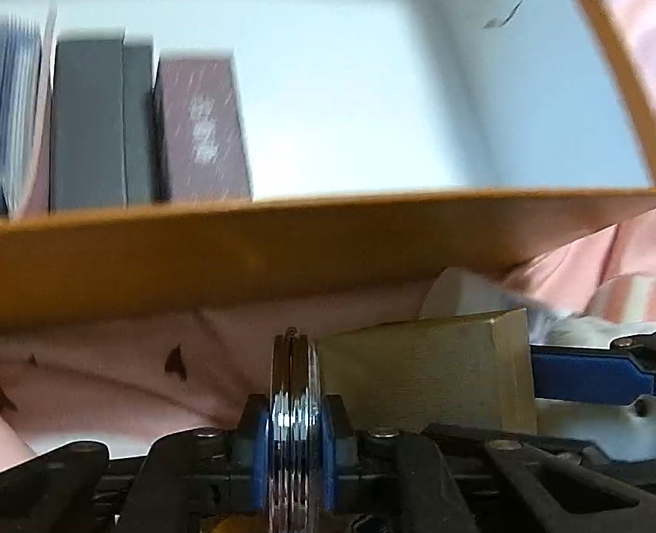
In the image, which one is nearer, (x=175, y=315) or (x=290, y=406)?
(x=290, y=406)

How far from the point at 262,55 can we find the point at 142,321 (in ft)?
0.49

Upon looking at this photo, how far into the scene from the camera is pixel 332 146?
10.72 inches

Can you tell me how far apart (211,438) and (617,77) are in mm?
224

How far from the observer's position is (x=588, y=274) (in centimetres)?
30.2

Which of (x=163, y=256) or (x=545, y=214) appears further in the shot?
(x=545, y=214)

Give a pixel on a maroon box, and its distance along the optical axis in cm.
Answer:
[205, 127], 15.5 cm

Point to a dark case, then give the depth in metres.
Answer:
(100, 127), 0.155 metres

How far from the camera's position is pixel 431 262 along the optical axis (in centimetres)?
22.5

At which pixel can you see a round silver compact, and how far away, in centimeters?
(293, 435), 13.2 centimeters

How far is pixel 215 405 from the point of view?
217mm

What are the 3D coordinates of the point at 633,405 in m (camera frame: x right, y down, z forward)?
(0.111, 0.050, 0.176)

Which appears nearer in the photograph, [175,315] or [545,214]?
[545,214]

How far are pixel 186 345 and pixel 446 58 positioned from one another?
228mm

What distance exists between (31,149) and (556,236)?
20.5 cm

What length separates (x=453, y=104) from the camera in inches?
12.25

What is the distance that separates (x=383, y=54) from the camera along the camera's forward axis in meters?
0.30

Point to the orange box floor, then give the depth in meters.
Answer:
[356, 91], 0.287 meters

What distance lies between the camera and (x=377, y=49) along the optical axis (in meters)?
0.30

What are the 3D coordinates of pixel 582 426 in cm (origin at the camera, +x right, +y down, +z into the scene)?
(9.3, 5.8, 18.2)

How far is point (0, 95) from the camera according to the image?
12.5 centimetres
